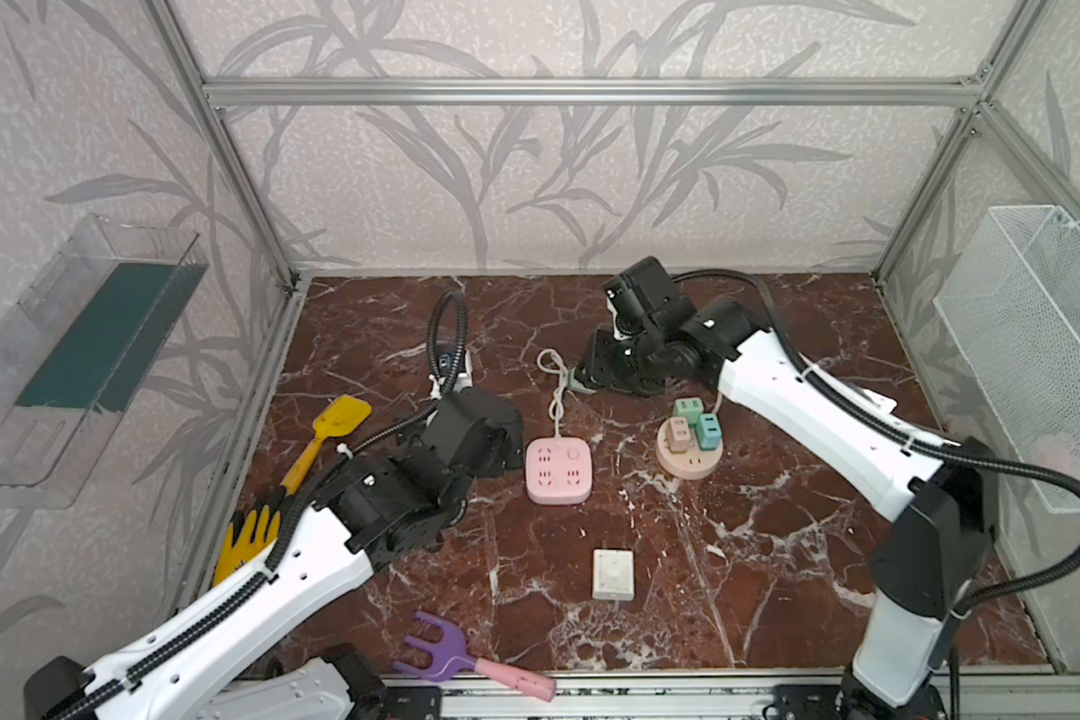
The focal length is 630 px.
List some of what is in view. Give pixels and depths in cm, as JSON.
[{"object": "yellow toy shovel", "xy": [333, 420], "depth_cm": 101.5}, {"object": "purple pink garden fork", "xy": [450, 661], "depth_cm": 78.0}, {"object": "white USB charger plug", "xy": [612, 573], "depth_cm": 84.4}, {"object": "aluminium frame", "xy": [219, 94], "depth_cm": 95.7}]
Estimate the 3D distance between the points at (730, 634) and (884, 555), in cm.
39.2
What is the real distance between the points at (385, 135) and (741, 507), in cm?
82.4
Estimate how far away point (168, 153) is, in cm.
91.9
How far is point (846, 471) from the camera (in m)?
0.51
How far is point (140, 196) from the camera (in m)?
0.86
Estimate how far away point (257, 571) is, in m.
0.45
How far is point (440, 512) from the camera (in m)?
0.53
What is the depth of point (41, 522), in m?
0.70
